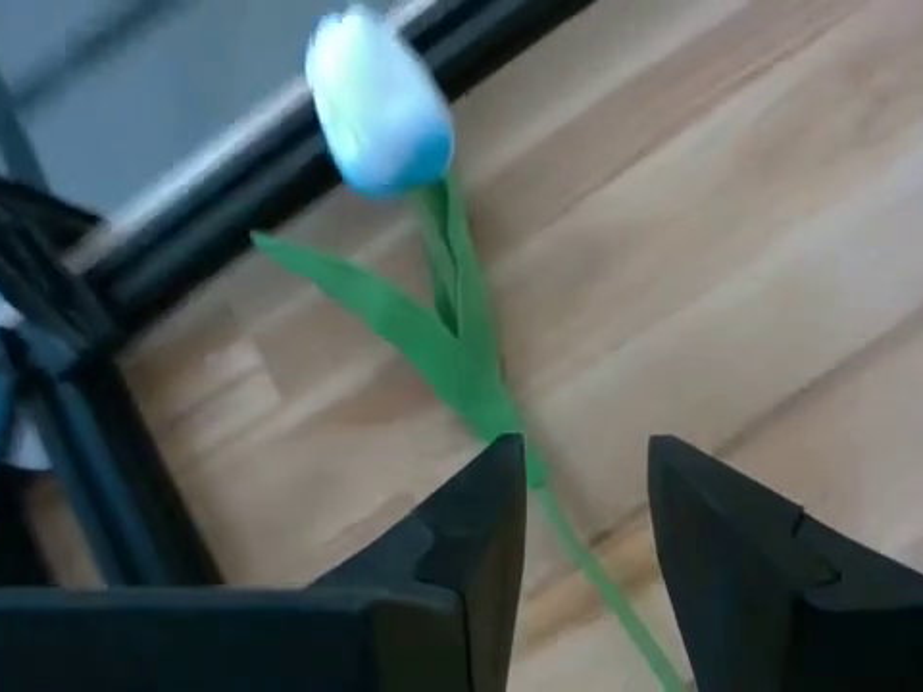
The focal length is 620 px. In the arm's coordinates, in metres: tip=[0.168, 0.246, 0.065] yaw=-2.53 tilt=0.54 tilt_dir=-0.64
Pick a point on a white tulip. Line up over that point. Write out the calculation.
White tulip: pixel (379, 125)
Where the gripper would land: (615, 458)
Offset right in the picture ≈ -0.054 m
Offset up in the picture ≈ 0.083 m
Picture right, in the arm's axes = (cos(yaw), sin(yaw)) = (cos(-2.53), sin(-2.53)) = (-0.819, -0.574)
Picture up, in the arm's axes = (-sin(yaw), cos(yaw)) = (0.574, -0.819)
Move = offset right × picture right + offset up × picture up = -0.054 × (-0.819, -0.574) + 0.083 × (0.574, -0.819) = (0.092, -0.037) m
Target = tip + move = (0.168, 0.246) + (0.092, -0.037) = (0.260, 0.209) m
Distance to move = √(0.092² + (-0.037)²) = 0.099 m
Lined up already (within 0.02 m)? 0.099 ≥ 0.02, so no
